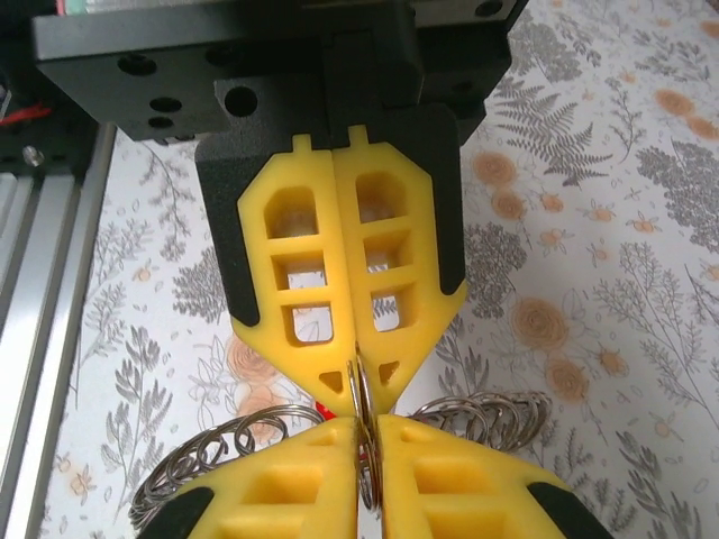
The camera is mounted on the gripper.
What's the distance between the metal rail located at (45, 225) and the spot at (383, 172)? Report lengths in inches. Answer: Approximately 13.1 inches
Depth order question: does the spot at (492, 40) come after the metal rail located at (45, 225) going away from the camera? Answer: Nope
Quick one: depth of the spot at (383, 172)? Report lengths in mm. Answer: Approximately 89 millimeters
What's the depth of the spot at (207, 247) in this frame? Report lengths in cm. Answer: Approximately 32.1 centimeters
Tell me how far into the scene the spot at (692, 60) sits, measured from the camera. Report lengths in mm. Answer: Approximately 500 millimeters
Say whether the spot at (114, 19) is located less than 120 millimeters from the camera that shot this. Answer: Yep
